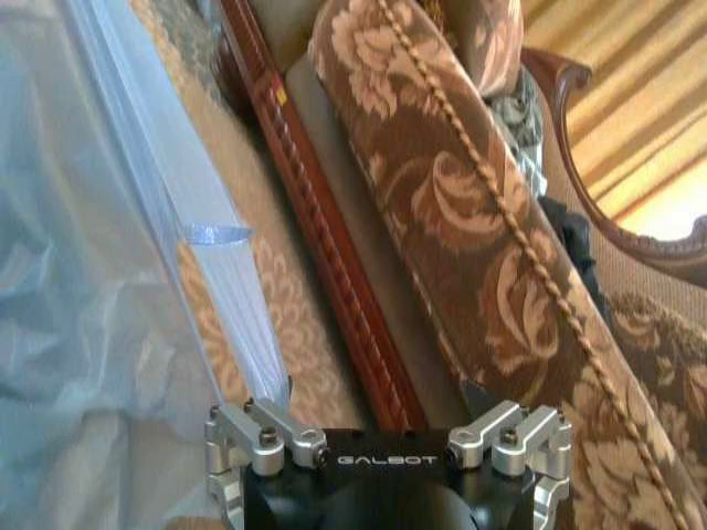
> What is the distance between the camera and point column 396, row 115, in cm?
60.7 centimetres.
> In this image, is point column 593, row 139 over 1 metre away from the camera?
Yep.
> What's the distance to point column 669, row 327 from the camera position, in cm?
102.0 centimetres.
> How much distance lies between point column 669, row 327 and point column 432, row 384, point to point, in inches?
33.1 inches.
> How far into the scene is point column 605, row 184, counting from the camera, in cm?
194.9 centimetres.
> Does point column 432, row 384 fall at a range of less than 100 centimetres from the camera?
Yep.
